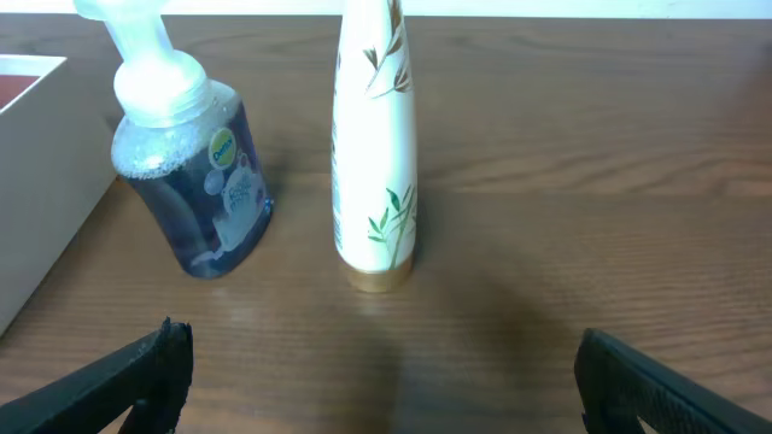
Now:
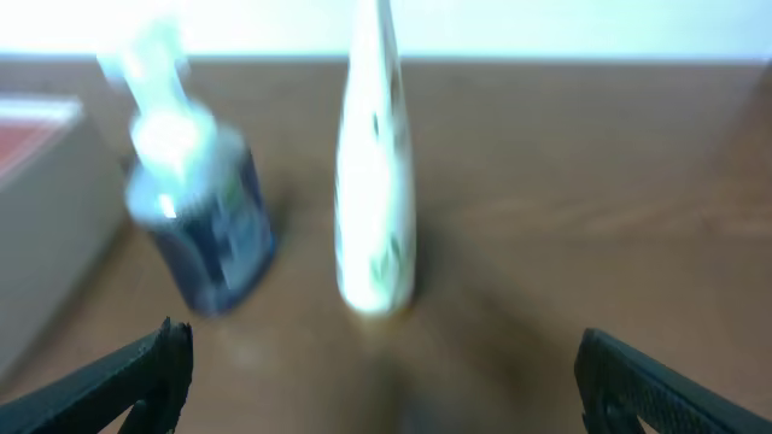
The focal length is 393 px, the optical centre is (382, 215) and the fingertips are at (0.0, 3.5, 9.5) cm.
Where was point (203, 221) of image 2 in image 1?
[193, 177]
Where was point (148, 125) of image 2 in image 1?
[131, 72]
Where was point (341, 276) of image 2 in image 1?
[339, 234]
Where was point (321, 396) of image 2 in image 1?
[318, 358]
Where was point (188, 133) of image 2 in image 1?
[174, 81]
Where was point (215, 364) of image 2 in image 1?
[211, 326]
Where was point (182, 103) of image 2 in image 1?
[167, 47]
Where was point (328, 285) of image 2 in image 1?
[326, 248]
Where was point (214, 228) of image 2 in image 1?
[205, 186]
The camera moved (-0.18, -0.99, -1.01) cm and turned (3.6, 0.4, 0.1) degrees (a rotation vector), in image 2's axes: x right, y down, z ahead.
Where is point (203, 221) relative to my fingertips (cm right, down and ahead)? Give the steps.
Same point in image 1: (193, 177)
Lens distortion: small
Without the rotation = (193, 177) rotated by (-3.6, -0.4, -0.1) degrees = (190, 202)
Disparity in y = 202 - 221 = -19 px
Pixels from centre = 202 - 215 = -13 px
Depth = (focal length × move down - pixels from centre × move ahead) / disparity = (393 × (-0.99) - (-13) × (-1.01)) / (-19) = (-389.07 - 13.13) / (-19) = -402.2 / (-19) = 21.2 cm
Right of the camera = (x - centre x) × depth / focal length = (203 - 382) × 21.2 / 393 = -9.7 cm
Down from the camera = (y - centre y) × depth / focal length = (221 - 215) × 21.2 / 393 = 0.3 cm
Offset = (right, down, depth) - fingertips = (-9.7, 0.3, 21.2) - (0.0, 3.5, 9.5) = (-9.7, -3.2, 11.7) cm
If I closed now, would that point be between the fingertips? no
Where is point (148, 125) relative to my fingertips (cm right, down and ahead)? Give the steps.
Same point in image 1: (131, 72)
Lens distortion: small
Without the rotation = (131, 72) rotated by (-3.6, -0.4, -0.1) degrees = (132, 99)
Disparity in y = 99 - 125 = -26 px
Pixels from centre = 99 - 215 = -116 px
Depth = (focal length × move down - pixels from centre × move ahead) / disparity = (393 × (-0.99) - (-116) × (-1.01)) / (-26) = (-389.07 - 117.16) / (-26) = -506.23 / (-26) = 19.5 cm
Right of the camera = (x - centre x) × depth / focal length = (148 - 382) × 19.5 / 393 = -11.6 cm
Down from the camera = (y - centre y) × depth / focal length = (125 - 215) × 19.5 / 393 = -4.5 cm
Offset = (right, down, depth) - fingertips = (-11.6, -4.5, 19.5) - (0.0, 3.5, 9.5) = (-11.6, -8.0, 10.0) cm
If I closed now, would that point be between the fingertips? no
